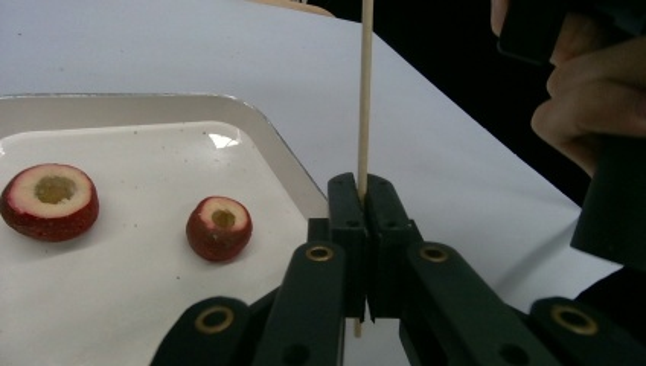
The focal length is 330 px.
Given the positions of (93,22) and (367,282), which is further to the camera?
(93,22)

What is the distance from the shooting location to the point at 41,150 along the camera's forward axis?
0.526 feet

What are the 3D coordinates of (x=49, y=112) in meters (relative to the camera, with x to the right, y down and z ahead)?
(-0.139, -0.036, 0.166)

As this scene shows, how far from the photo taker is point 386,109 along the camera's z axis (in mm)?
356

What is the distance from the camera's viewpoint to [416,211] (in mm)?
250

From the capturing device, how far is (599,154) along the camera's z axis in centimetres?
11.2

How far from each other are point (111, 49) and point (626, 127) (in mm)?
297

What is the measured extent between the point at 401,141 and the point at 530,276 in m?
0.155

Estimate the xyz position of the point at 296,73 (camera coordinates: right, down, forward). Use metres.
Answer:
(-0.027, -0.109, 0.330)

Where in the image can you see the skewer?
(366, 92)

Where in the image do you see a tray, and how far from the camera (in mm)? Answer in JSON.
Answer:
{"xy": [153, 107], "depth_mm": 197}

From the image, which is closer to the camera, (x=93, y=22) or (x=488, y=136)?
(x=93, y=22)

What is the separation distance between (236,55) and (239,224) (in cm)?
21.1

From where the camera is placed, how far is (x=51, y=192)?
0.130 metres

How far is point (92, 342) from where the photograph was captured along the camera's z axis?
0.116m

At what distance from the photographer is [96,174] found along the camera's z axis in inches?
6.39

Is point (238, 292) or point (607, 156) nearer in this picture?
point (607, 156)

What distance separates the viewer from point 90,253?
0.136m

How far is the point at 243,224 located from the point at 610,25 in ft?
0.547
